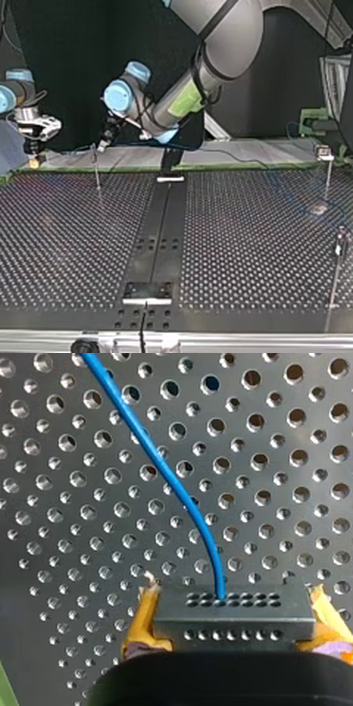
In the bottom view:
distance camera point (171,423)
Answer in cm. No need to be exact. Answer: About 23 centimeters.
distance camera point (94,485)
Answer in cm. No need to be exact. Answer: About 25 centimeters.
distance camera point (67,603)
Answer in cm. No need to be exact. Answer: About 29 centimeters.
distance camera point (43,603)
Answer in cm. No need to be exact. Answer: About 30 centimeters.
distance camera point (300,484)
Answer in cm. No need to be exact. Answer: About 23 centimeters.
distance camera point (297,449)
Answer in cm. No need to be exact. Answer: About 22 centimeters.
